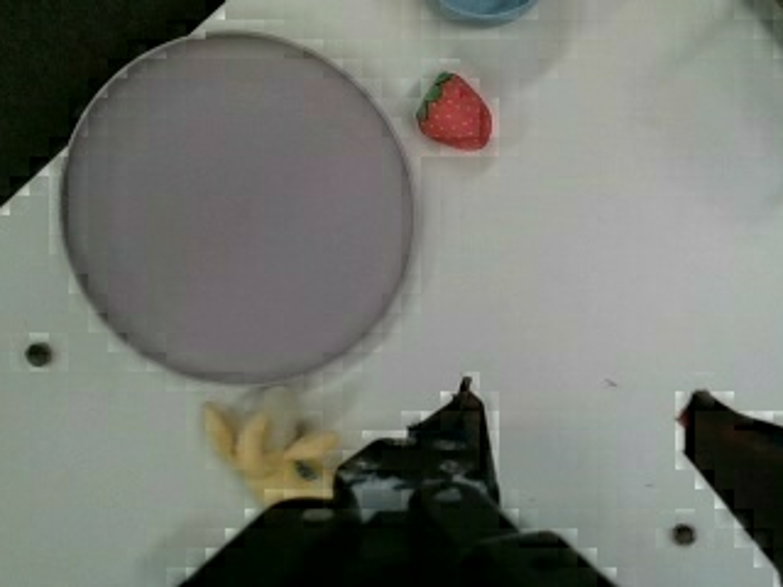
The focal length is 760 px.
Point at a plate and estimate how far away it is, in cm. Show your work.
Location: (236, 204)
Edges: (62, 207), (412, 207)
Span in the image = 412 - 62 = 350 px
True span ≈ 23.8 cm
Distance = focal length * true span / span in the image = 760 * 23.8 / 350 = 51.7 cm
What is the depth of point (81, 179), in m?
0.51
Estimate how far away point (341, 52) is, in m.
0.56
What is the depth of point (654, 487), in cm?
55.7
